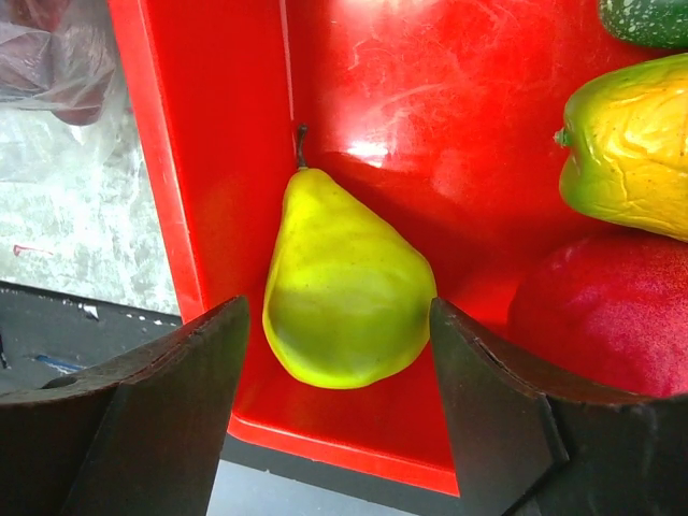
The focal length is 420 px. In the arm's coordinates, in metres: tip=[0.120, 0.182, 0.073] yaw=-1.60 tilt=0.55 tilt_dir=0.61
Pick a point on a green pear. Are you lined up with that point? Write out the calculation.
Green pear: at (344, 285)
Going straight down, the gripper lands at: (337, 308)
Gap right in the image: about 0.003 m
Gap up in the image: about 0.009 m
Image right, in the arm's axes = (cos(yaw), sin(yaw)) = (cos(-1.60), sin(-1.60)) = (-0.029, -1.000)
Image up, in the arm's axes = (-sin(yaw), cos(yaw)) = (1.000, -0.029)
Move = gap right * image right + gap up * image up = 0.003 * (-0.029, -1.000) + 0.009 * (1.000, -0.029) = (0.009, -0.003) m
New position = tip + move = (0.120, 0.182) + (0.009, -0.003) = (0.129, 0.179) m
Distance to move = sqrt(0.009^2 + (-0.003)^2) = 0.009 m
Lined up (within 0.02 m)? 0.009 < 0.02, so yes
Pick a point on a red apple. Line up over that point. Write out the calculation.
Red apple: at (613, 312)
Going straight down, the gripper lands at: (337, 308)
Gap right in the image: about 0.085 m
Gap up in the image: about 0.013 m
Image right, in the arm's axes = (cos(yaw), sin(yaw)) = (cos(-1.60), sin(-1.60)) = (-0.029, -1.000)
Image up, in the arm's axes = (-sin(yaw), cos(yaw)) = (1.000, -0.029)
Move = gap right * image right + gap up * image up = 0.085 * (-0.029, -1.000) + 0.013 * (1.000, -0.029) = (0.011, -0.085) m
New position = tip + move = (0.120, 0.182) + (0.011, -0.085) = (0.131, 0.097) m
Distance to move = sqrt(0.011^2 + (-0.085)^2) = 0.086 m
Lined up already (within 0.02 m)? 0.086 >= 0.02, so no
